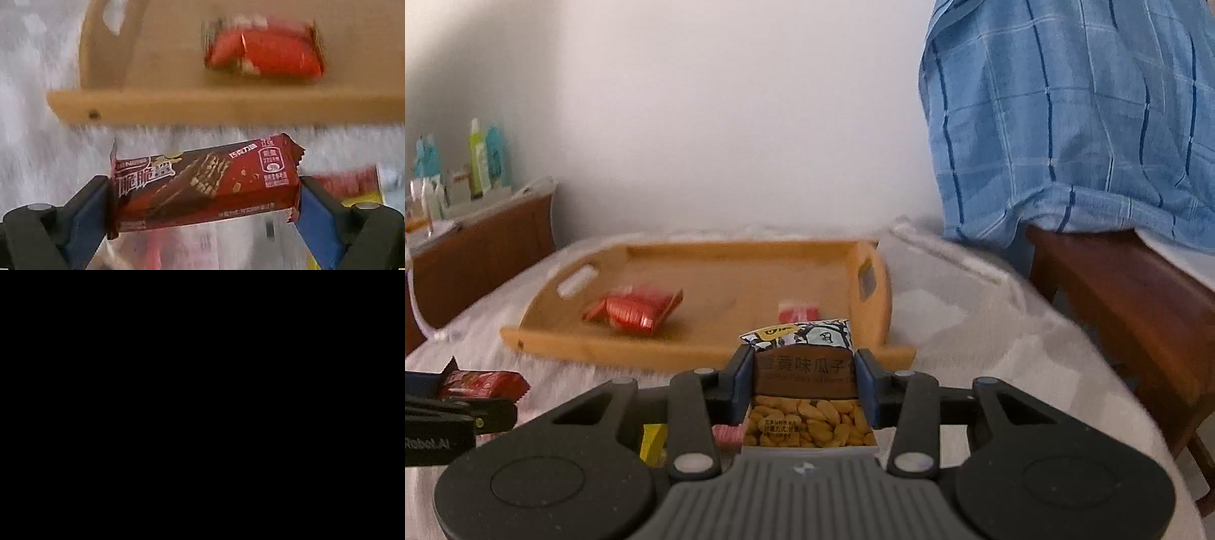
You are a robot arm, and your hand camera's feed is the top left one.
What distance separates the brown chocolate wafer bar near (x=206, y=183) from the wooden tray near (x=113, y=110)? Answer in centimeters. No need to be exact. Don't use digits.

fifteen centimetres

Identify the one closer to the camera: the wooden tray near (x=113, y=110) or the brown chocolate wafer bar near (x=206, y=183).

the brown chocolate wafer bar

What length does the red snack bag near (x=264, y=52) have? Answer in centimeters. No need to be exact. Don't use digits.

eight centimetres

Could you estimate how far the red snack bag near (x=264, y=52) is from the camera? Answer in centimeters. No need to be exact. Don't use digits.

thirty centimetres

